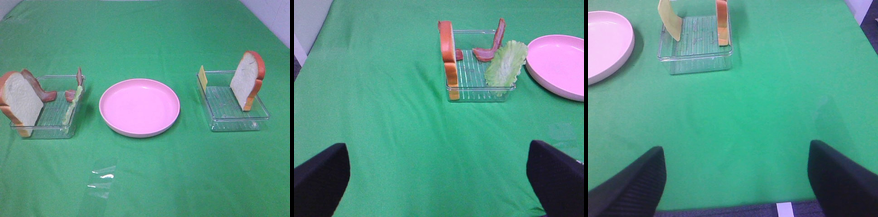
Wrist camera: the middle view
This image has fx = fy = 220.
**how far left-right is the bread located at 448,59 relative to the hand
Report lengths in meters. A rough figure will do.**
right by 0.02

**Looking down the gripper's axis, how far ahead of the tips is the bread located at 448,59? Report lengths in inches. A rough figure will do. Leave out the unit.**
11

